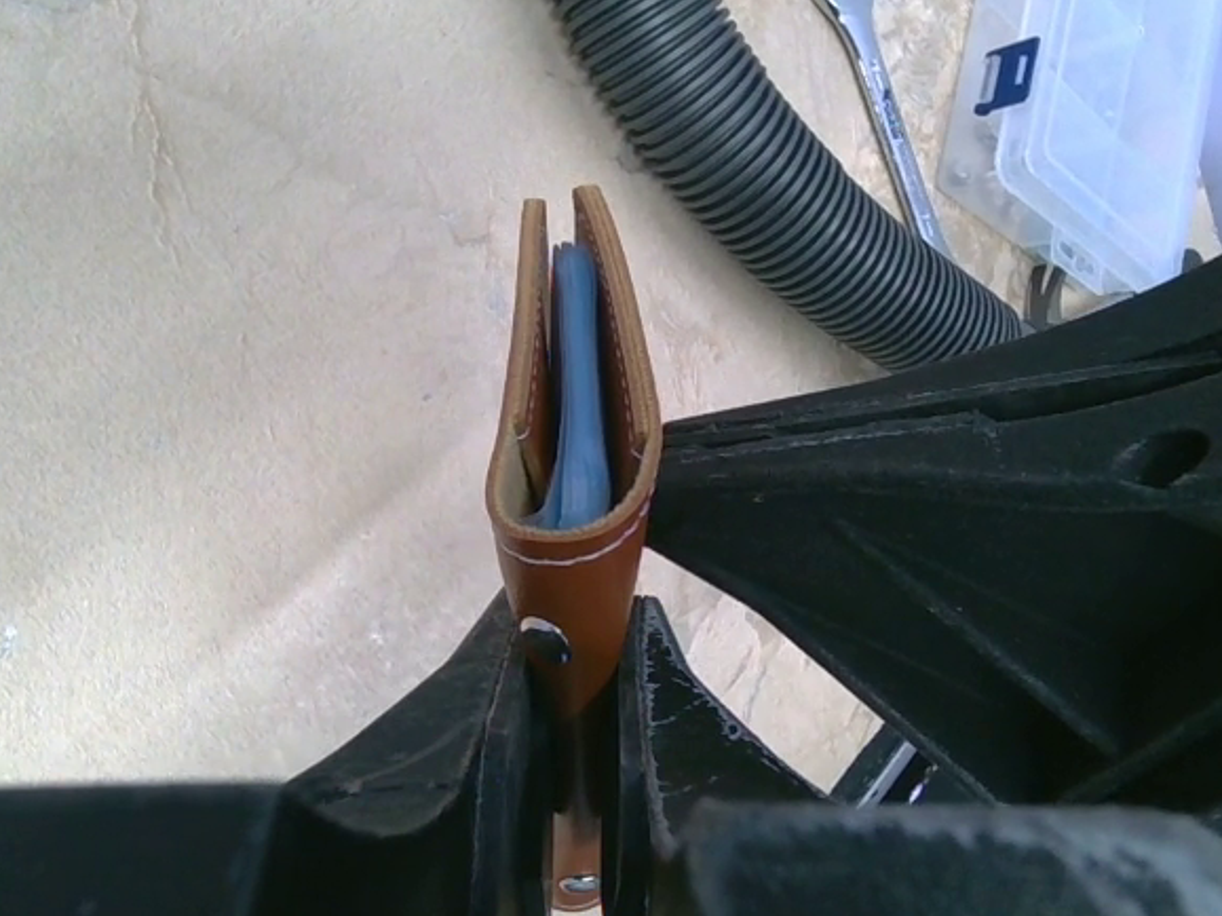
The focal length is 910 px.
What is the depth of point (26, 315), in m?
0.20
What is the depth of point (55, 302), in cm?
20.9
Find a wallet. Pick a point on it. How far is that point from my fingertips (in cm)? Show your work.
Where the fingertips would meet: pixel (587, 608), depth ≈ 14.8 cm
Wallet: pixel (575, 450), depth ≈ 10.7 cm
Forward = object depth - fingertip depth = 10.7 - 14.8 = -4.1 cm
Right of the fingertips ≈ 0.1 cm
Down from the fingertips ≈ -2.5 cm
Total distance = sqrt(forward^2 + right^2 + down^2) = sqrt((-4.1)^2 + 0.1^2 + (-2.5)^2) = 4.8 cm
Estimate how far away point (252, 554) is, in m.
0.23
